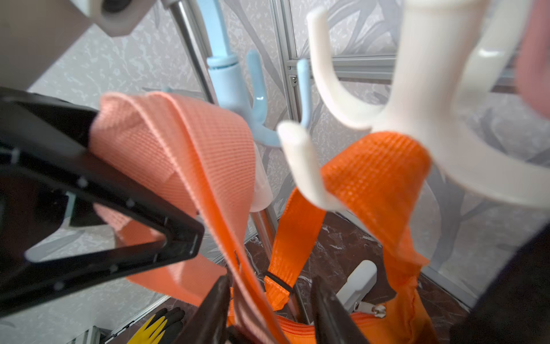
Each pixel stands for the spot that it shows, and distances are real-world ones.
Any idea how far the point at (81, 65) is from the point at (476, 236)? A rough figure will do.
Approx. 0.73 m

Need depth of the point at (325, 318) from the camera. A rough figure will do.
Approx. 0.07 m

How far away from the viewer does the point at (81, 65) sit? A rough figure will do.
Approx. 0.33 m

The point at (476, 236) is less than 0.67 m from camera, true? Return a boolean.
True

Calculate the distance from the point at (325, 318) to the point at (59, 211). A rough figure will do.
Approx. 0.14 m

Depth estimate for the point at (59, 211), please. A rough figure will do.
Approx. 0.11 m

